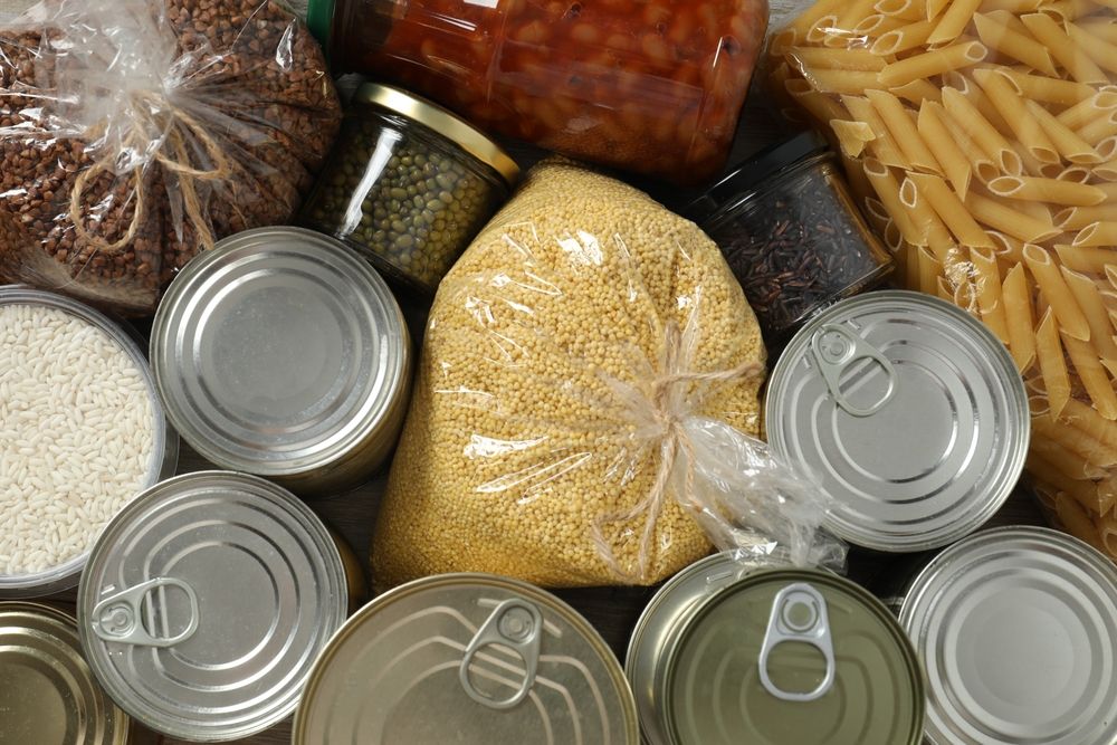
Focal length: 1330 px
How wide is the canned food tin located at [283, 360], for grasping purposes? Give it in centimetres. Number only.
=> 7.4
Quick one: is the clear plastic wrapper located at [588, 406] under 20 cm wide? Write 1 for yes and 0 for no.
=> 1
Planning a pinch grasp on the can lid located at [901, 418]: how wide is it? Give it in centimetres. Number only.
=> 7.9
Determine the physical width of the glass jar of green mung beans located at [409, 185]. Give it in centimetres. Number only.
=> 5.5
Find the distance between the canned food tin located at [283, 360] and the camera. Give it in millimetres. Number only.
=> 393
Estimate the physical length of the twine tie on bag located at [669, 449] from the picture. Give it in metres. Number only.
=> 0.071
